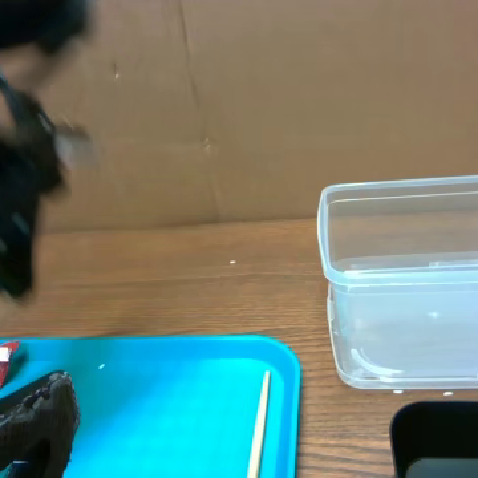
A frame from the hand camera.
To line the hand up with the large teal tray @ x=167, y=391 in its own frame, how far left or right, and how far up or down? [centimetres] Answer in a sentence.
Move 9.3 centimetres to the left and 18.9 centimetres down.
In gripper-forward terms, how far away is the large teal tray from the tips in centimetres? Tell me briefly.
The large teal tray: 19.5 centimetres.
